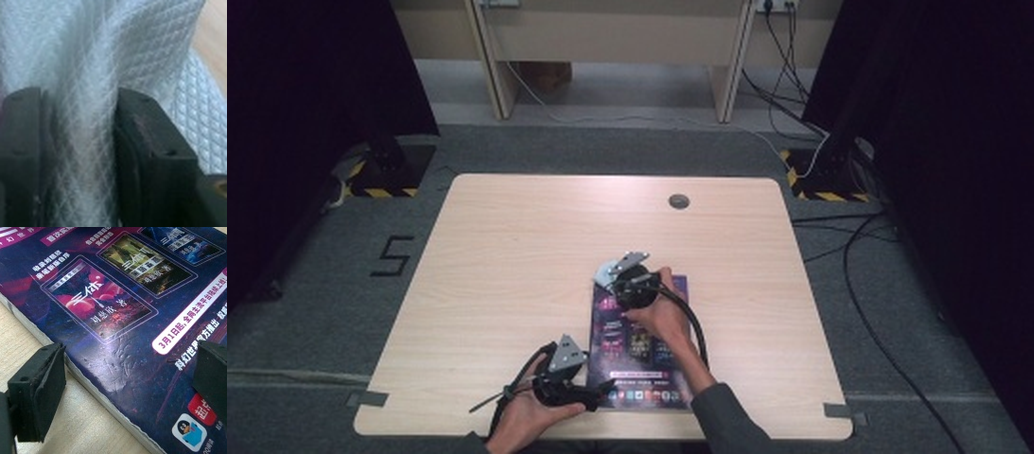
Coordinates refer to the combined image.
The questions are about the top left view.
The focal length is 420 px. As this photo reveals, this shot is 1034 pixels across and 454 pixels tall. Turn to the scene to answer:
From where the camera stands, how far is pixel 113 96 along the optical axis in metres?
0.095

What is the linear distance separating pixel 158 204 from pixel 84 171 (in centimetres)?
1.7

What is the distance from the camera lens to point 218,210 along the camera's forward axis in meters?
0.069

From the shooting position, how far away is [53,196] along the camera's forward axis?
0.087 metres

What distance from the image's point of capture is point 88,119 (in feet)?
0.295

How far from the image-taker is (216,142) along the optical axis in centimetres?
11.9

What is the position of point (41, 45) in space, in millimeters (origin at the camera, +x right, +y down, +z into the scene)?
(-17, -16, 99)

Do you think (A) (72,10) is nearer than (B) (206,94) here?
Yes

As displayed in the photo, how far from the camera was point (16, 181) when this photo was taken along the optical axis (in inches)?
2.80

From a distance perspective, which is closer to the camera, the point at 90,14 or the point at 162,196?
the point at 162,196

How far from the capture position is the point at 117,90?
98 mm

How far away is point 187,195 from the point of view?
7.8 centimetres

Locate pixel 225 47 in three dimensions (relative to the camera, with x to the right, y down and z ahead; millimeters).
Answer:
(39, -24, 158)

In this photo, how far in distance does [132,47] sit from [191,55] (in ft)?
0.119

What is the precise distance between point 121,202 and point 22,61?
3.9cm

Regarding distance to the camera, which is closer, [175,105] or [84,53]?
[84,53]
